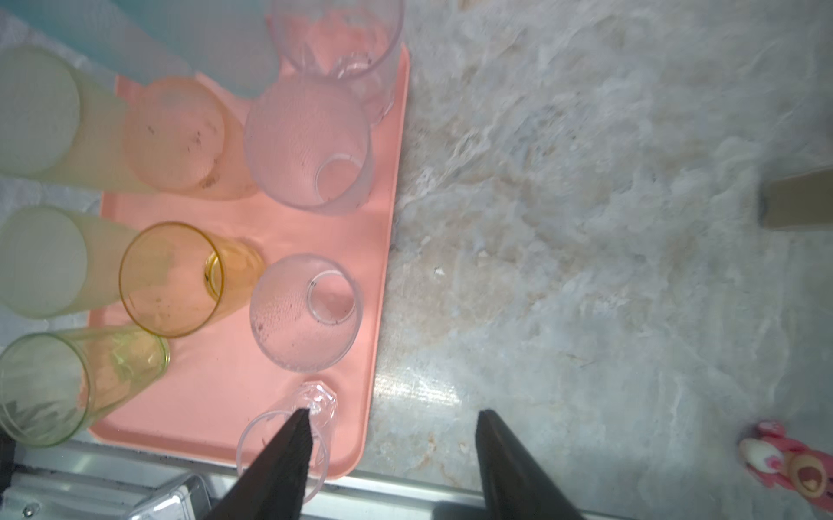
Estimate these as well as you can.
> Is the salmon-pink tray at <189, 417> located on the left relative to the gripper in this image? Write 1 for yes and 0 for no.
1
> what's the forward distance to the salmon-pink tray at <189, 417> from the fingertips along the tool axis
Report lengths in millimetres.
124 mm
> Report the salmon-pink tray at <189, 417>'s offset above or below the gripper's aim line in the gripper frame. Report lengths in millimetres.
down 162 mm
